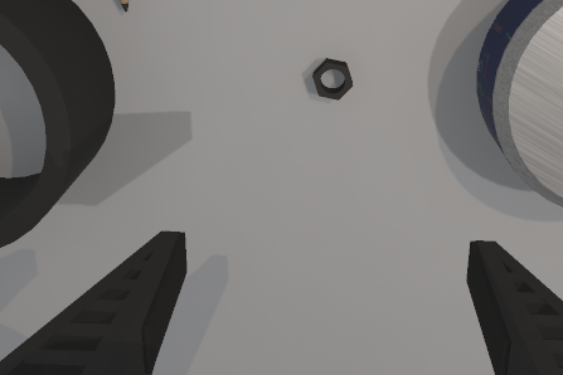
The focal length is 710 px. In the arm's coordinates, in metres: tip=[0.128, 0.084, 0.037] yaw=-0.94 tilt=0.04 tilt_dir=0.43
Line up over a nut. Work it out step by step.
Nut: at (333, 92)
Going straight down, the gripper lands at: (327, 82)
Offset right in the picture ≈ 0.002 m
Offset up in the picture ≈ -0.002 m
Picture right, in the arm's axes = (cos(yaw), sin(yaw)) = (cos(-0.94), sin(-0.94)) = (0.590, -0.808)
Picture up, in the arm's axes = (-sin(yaw), cos(yaw)) = (0.808, 0.590)
Move = offset right · picture right + offset up · picture up = 0.002 · (0.590, -0.808) + (-0.002) · (0.808, 0.590) = (0.000, -0.003) m
Goal = tip + move = (0.128, 0.084) + (0.000, -0.003) = (0.128, 0.081) m
Distance to move = √(0.000² + (-0.003)²) = 0.003 m
Lined up before the move (within 0.02 m)? 0.003 < 0.02, so yes
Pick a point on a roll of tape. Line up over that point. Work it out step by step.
Roll of tape: at (61, 81)
Going straight down, the gripper lands at: (327, 82)
Offset right in the picture ≈ -0.081 m
Offset up in the picture ≈ 0.011 m
Picture right, in the arm's axes = (cos(yaw), sin(yaw)) = (cos(-0.94), sin(-0.94)) = (0.590, -0.808)
Picture up, in the arm's axes = (-sin(yaw), cos(yaw)) = (0.808, 0.590)
Move = offset right · picture right + offset up · picture up = -0.081 · (0.590, -0.808) + 0.011 · (0.808, 0.590) = (-0.039, 0.072) m
Goal = tip + move = (0.128, 0.084) + (-0.039, 0.072) = (0.089, 0.156) m
Distance to move = √((-0.039)² + 0.072²) = 0.082 m
Lined up before the move (within 0.02 m)? 0.082 ≥ 0.02, so no
